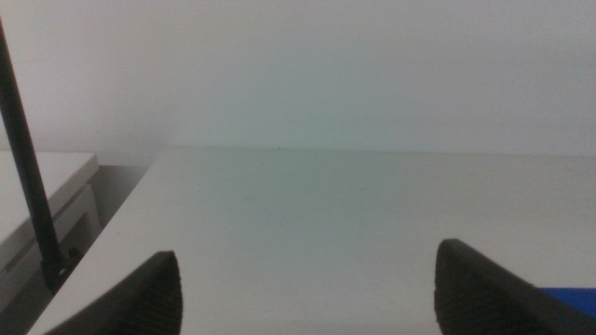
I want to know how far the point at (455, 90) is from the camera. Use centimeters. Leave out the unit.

60.7

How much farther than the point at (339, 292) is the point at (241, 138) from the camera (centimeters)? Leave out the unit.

28.0

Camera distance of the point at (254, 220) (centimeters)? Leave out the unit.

47.7

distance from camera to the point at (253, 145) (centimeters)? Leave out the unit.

65.6

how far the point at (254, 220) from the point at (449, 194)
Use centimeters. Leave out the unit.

24.8

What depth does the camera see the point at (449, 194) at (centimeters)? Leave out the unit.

53.4

